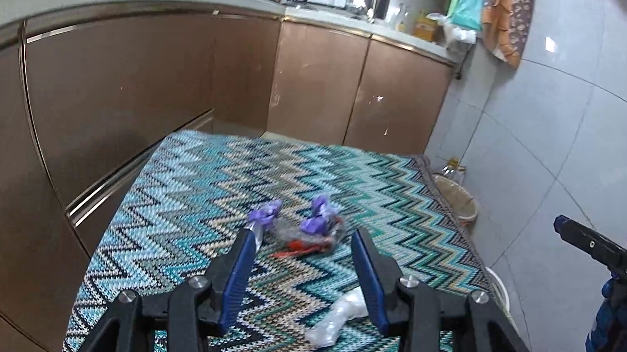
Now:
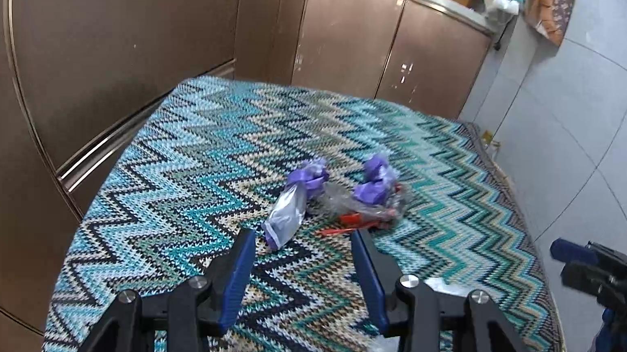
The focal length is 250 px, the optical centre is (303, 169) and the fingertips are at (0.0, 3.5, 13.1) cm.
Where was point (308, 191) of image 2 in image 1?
[262, 225]
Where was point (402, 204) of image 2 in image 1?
[339, 233]
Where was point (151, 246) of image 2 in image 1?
[152, 266]
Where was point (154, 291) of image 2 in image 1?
[154, 294]
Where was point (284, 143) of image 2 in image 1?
[250, 189]
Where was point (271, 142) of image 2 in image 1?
[239, 188]
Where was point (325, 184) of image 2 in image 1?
[276, 220]
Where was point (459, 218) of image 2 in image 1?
[397, 241]
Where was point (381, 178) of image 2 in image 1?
[321, 213]
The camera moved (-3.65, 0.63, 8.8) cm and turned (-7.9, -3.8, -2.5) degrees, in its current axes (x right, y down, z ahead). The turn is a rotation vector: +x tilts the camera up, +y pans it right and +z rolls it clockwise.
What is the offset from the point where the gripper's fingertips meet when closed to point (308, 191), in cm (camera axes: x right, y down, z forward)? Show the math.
Match in image 1: (262, 225)
Lens distortion: small
Corrected for the turn = (262, 225) rotated by (7.9, 3.8, 2.5) degrees = (278, 188)
Shift in x = 278 - 308 = -30 px
Pixels from centre = 278 - 303 = -25 px
Depth = (focal length × move right - pixels from centre × move ahead) / shift = (250 × (-3.65) - (-25) × 8.8) / (-30) = (-912.5 - (-220)) / (-30) = -692.5 / (-30) = 23.1 cm
Right of the camera = (x - centre x) × depth / focal length = (308 - 303) × 23.1 / 250 = 0.5 cm
Down from the camera = (y - centre y) × depth / focal length = (191 - 169) × 23.1 / 250 = 2.0 cm
Offset = (right, down, depth) - fingertips = (0.5, 2.0, 23.1) - (0.0, 3.5, 13.1) = (0.5, -1.5, 10.0) cm
Is that point where the fingertips would close? no
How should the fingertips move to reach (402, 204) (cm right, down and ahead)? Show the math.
Match in image 1: (339, 233)
Lens distortion: too large to triangulate
Depth ≈ 24.8 cm
Right of the camera ≈ 10.5 cm
Down from the camera ≈ 3.7 cm
Offset = (right, down, depth) - fingertips = (10.5, 3.7, 24.8) - (0.0, 3.5, 13.1) = (10.5, 0.2, 11.7) cm
Is that point where the fingertips would close? no
